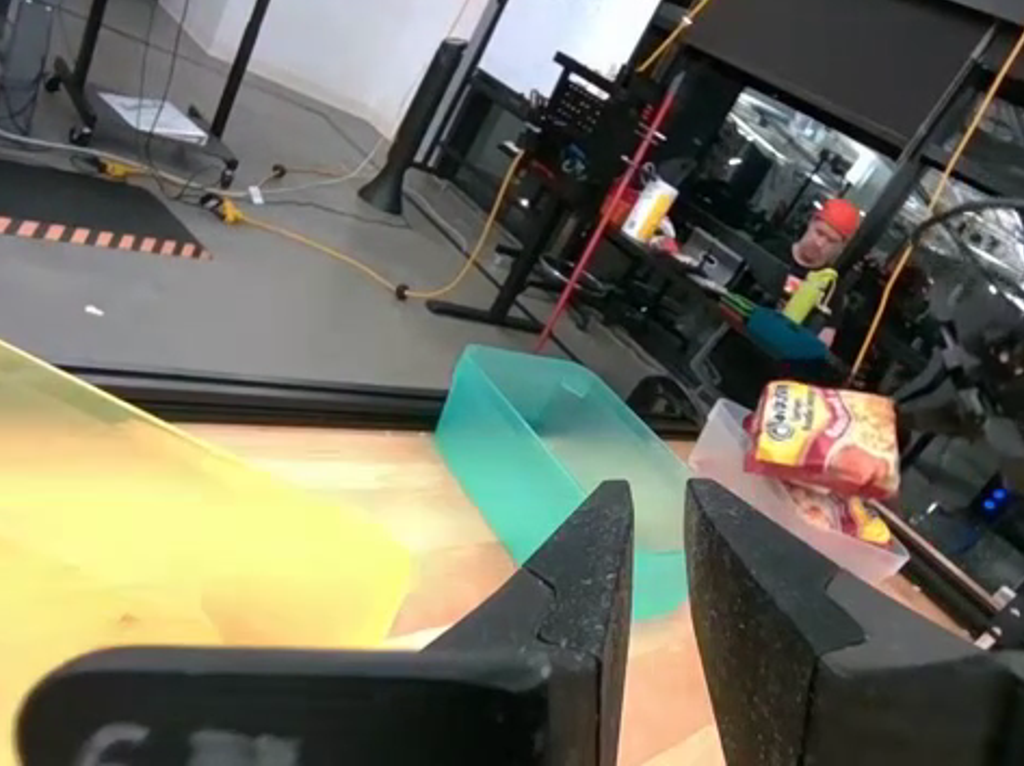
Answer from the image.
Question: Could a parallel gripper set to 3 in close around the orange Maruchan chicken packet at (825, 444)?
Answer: Nope

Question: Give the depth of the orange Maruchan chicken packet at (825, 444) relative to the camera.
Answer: Roughly 536 mm.

